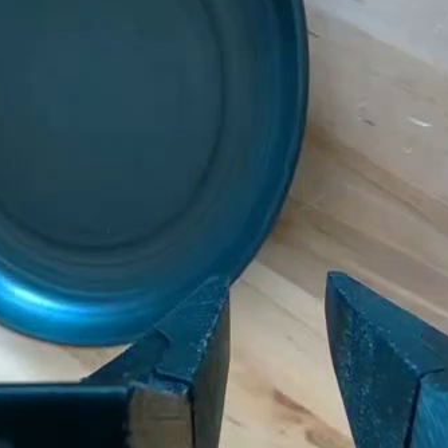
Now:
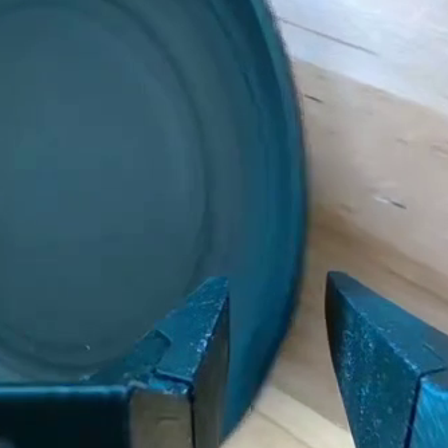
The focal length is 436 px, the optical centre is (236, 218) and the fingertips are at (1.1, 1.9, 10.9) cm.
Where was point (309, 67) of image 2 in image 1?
[310, 8]
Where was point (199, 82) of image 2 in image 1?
[221, 12]
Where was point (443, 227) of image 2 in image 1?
[400, 141]
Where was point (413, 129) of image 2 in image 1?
[384, 64]
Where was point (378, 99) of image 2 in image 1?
[360, 39]
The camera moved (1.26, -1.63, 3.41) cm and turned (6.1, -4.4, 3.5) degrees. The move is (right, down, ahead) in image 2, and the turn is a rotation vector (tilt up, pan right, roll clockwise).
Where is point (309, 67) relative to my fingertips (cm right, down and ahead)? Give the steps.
Match in image 1: (310, 8)
Lens distortion: small
Without the rotation = (310, 8) rotated by (-6.1, 4.4, -3.5) degrees = (330, 55)
Disparity in x = 330 - 309 = 21 px
Pixels from centre = 330 - 236 = 94 px
Depth = (focal length · move right - pixels from centre · move ahead) / disparity = (436 · 1.26 - 94 · 3.41) / 21 = (549.36 - 320.54) / 21 = 228.82 / 21 = 10.9 cm
Right of the camera = (x - centre x) · depth / focal length = (309 - 236) · 10.9 / 436 = 1.8 cm
Down from the camera = (y - centre y) · depth / focal length = (67 - 218) · 10.9 / 436 = -3.8 cm
Offset = (right, down, depth) - fingertips = (1.8, -3.8, 10.9) - (1.1, 1.9, 10.9) = (0.7, -5.7, 0.0) cm
Is that point where the fingertips would close? no
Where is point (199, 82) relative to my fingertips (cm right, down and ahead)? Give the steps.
Match in image 1: (221, 12)
Lens distortion: small
Without the rotation = (221, 12) rotated by (-6.1, 4.4, -3.5) degrees = (244, 67)
Disparity in x = 244 - 199 = 45 px
Pixels from centre = 244 - 236 = 8 px
Depth = (focal length · move right - pixels from centre · move ahead) / disparity = (436 · 1.26 - 8 · 3.41) / 45 = (549.36 - 27.28) / 45 = 522.08 / 45 = 11.6 cm
Right of the camera = (x - centre x) · depth / focal length = (199 - 236) · 11.6 / 436 = -1.0 cm
Down from the camera = (y - centre y) · depth / focal length = (82 - 218) · 11.6 / 436 = -3.6 cm
Offset = (right, down, depth) - fingertips = (-1.0, -3.6, 11.6) - (1.1, 1.9, 10.9) = (-2.1, -5.5, 0.7) cm
Is that point where the fingertips would close? no
